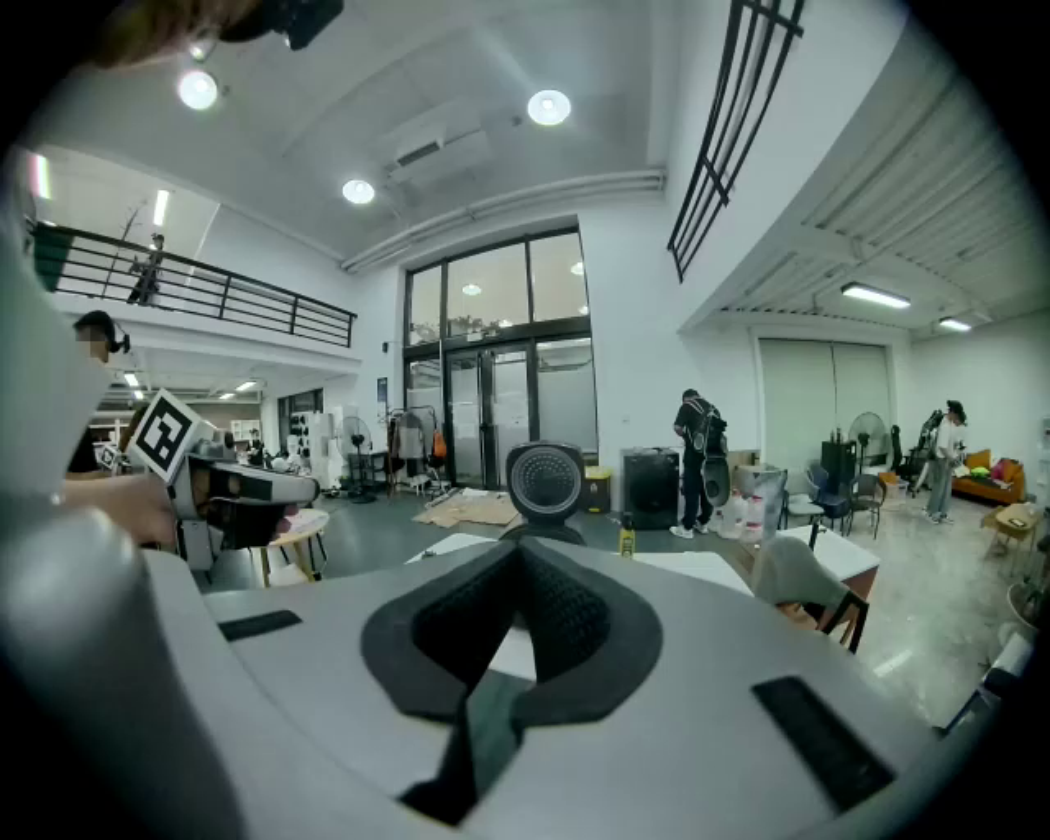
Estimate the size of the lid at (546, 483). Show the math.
Actual size ≈ 25.2 cm
Endpoints: (507, 483), (583, 483)
Size in the image = 583 − 507 = 76 px
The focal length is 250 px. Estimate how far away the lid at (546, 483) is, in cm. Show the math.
Distance = focal length × actual size ÷ size in the image = 250 × 25.2 ÷ 76 = 82.9 cm
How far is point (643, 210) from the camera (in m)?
2.920
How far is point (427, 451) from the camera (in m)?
3.905
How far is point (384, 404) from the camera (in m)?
4.117
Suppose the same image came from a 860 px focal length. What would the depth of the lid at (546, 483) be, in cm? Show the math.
Distance = focal length × actual size ÷ size in the image = 860 × 25.2 ÷ 76 = 285.2 cm
